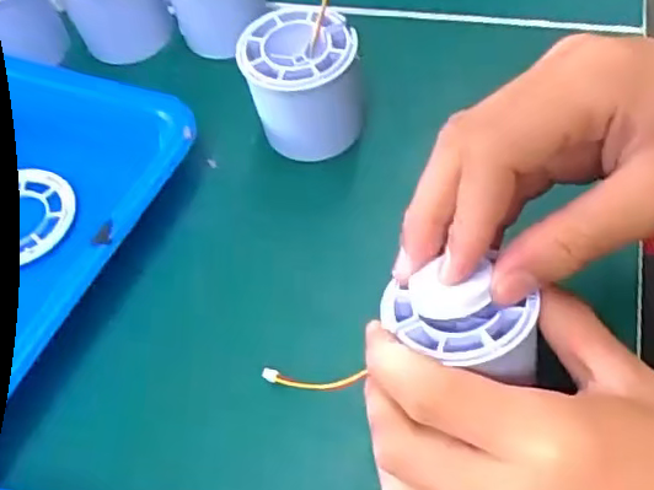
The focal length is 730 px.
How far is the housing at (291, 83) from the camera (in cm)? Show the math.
Edges: (299, 5), (299, 162)
True size ≈ 7.6 cm
Apparent size = 162 − 5 = 157 px
Distance from the camera = focal length × true size ÷ apparent size = 730 × 7.6 ÷ 157 = 35.3 cm
